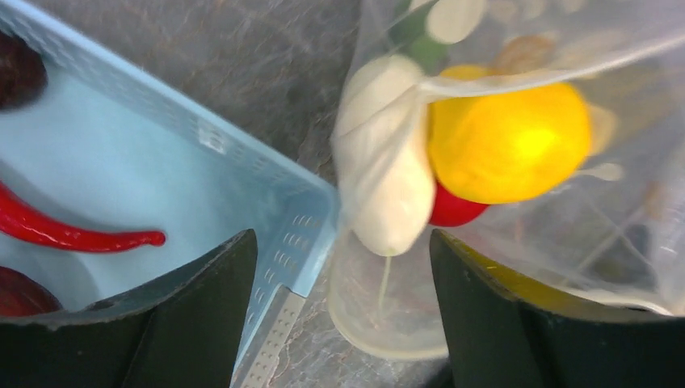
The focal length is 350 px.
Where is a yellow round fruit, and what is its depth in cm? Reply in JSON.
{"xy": [510, 139], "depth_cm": 15.3}
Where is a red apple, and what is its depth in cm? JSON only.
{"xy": [27, 299], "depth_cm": 18.3}
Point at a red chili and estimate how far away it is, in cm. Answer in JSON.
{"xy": [27, 224], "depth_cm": 20.3}
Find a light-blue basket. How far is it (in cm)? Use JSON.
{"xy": [122, 158], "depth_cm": 24.0}
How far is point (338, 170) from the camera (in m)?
0.201
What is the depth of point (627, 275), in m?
0.382
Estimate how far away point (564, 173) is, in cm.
16.6
